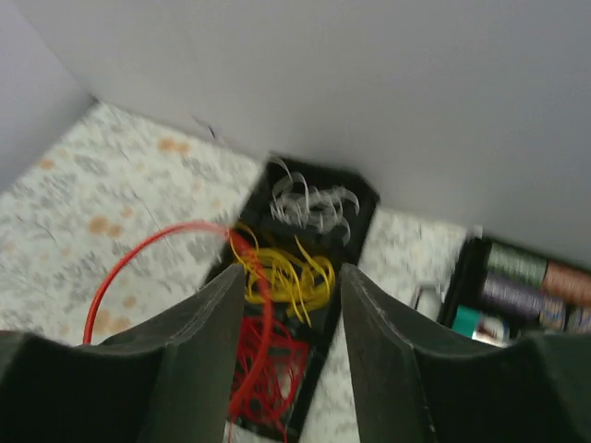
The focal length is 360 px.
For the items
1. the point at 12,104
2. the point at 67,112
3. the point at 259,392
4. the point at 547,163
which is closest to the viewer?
the point at 547,163

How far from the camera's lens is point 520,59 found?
12.35 inches

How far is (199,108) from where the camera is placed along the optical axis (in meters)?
0.646

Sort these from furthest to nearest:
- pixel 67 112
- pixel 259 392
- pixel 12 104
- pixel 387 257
pixel 67 112
pixel 12 104
pixel 387 257
pixel 259 392

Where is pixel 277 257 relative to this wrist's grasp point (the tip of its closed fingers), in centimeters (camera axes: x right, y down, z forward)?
(-2.6, 2.7, 38.7)

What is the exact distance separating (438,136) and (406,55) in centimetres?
10.7

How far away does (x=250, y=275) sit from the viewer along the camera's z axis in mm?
508

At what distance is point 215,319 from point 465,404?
2.53 inches

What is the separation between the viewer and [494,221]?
49.6 centimetres

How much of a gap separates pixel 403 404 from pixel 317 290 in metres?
0.440

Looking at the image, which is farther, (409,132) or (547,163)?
(409,132)

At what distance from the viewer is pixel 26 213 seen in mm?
683

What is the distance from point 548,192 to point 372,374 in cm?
42.8

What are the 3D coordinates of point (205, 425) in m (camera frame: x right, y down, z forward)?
(-0.022, 0.048, 0.086)

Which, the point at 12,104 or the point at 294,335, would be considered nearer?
the point at 294,335

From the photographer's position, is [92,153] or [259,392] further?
[92,153]

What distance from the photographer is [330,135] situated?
52.4 cm

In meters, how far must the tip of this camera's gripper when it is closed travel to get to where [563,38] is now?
0.305

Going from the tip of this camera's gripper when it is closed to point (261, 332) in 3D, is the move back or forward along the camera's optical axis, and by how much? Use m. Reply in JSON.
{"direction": "forward", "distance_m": 0.284}

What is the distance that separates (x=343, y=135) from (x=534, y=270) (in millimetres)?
306

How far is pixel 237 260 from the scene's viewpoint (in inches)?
20.38

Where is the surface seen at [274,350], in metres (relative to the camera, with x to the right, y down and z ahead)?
(-0.027, 0.159, 0.461)

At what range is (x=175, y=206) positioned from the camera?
0.645 m

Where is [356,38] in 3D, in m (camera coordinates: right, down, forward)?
(0.064, -0.196, 0.378)

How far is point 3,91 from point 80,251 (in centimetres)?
37.0

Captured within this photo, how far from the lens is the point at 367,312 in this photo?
0.095m

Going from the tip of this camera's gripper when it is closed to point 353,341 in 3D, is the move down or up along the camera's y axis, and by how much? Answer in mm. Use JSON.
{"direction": "down", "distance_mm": 19}
